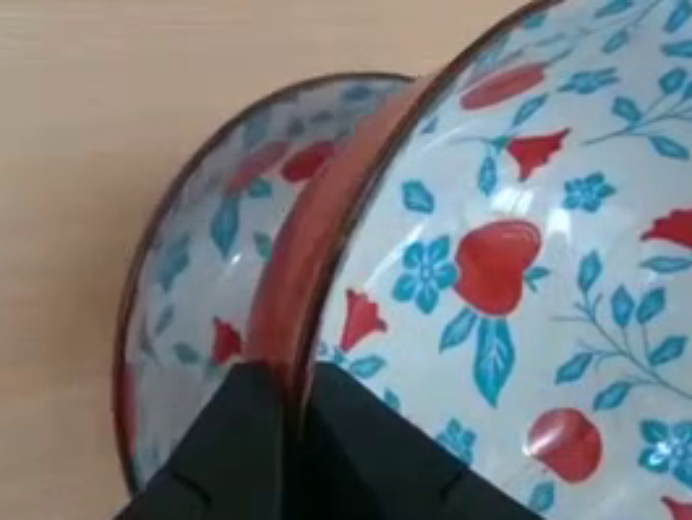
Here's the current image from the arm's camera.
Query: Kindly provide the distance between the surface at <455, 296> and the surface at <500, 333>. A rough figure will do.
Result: 12 mm
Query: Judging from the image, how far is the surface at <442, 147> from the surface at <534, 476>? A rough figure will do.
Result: 62 mm
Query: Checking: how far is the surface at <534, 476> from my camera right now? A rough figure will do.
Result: 157 mm
